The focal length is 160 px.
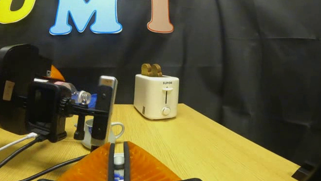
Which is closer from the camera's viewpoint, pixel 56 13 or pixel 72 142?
pixel 72 142

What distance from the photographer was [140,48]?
28.44 inches

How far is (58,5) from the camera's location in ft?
1.730

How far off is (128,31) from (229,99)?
61.9cm

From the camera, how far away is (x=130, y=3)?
65.7cm

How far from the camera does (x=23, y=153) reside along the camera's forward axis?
0.689 ft

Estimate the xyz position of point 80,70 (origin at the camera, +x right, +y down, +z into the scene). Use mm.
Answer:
(-366, -102, 641)

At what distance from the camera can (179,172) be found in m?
0.258

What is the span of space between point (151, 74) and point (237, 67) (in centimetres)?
44.1

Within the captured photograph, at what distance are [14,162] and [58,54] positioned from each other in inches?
23.06

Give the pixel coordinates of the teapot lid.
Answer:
[119,170]

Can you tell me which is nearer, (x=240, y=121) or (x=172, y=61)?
(x=240, y=121)

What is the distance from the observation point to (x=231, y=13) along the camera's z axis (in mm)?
691

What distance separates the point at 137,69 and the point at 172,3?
46.6 centimetres

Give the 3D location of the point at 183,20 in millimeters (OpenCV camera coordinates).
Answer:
(149, -430, 781)

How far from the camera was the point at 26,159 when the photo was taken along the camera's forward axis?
0.638ft

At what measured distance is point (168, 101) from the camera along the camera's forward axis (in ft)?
1.798
